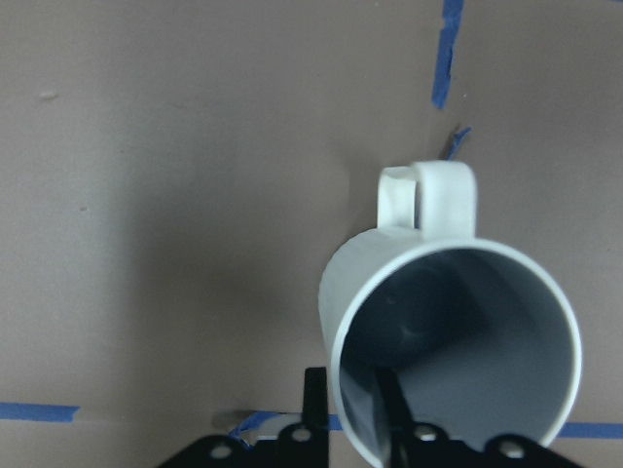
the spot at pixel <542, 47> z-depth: 0.224 m
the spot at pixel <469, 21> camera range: 0.220 m
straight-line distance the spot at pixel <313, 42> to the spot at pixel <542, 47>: 0.114 m
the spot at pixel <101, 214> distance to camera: 0.226 m
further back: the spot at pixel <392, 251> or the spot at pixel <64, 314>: the spot at pixel <64, 314>
